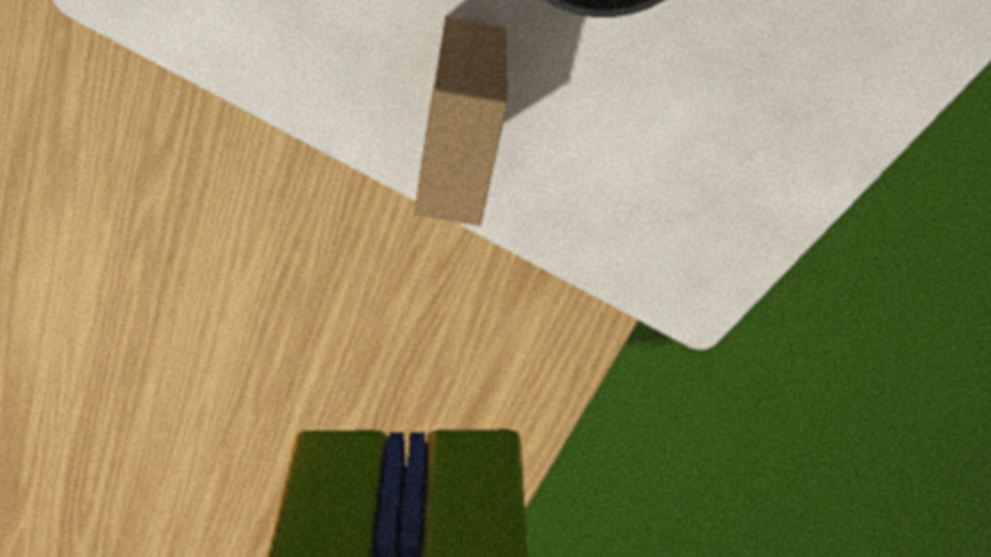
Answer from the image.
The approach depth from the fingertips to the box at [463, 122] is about 26.9cm.
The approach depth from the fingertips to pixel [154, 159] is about 36.9cm.
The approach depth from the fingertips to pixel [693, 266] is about 36.3cm.
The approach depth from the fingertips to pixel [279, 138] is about 36.8cm.
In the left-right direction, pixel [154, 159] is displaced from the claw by 17.2cm left.
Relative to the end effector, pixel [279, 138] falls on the left.
